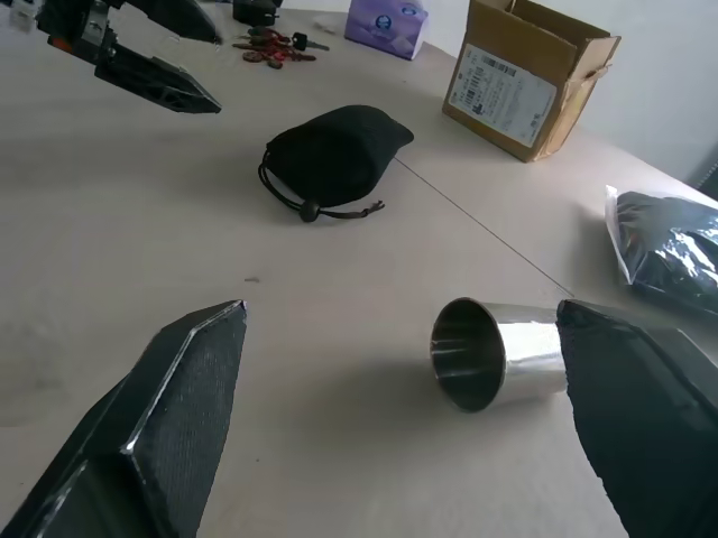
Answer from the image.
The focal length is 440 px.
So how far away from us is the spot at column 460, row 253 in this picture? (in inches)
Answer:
Maybe 13.3 inches.
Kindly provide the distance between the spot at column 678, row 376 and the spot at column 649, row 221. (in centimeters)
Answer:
Looks like 36.2 centimeters.
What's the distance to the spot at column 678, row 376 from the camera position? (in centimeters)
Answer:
Maybe 6.4 centimeters.
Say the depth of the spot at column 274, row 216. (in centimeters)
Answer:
Looks like 32.0 centimeters.
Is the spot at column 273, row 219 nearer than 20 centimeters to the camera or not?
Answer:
No.
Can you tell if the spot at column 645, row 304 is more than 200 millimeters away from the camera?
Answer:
Yes.
